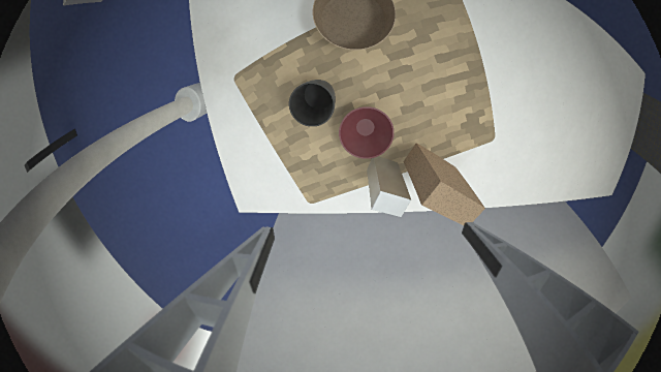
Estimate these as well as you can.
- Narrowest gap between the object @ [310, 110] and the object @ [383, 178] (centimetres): 14.4
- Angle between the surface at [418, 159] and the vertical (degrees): 0
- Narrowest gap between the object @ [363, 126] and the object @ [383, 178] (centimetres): 1.3
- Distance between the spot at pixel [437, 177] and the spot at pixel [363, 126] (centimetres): 19.8
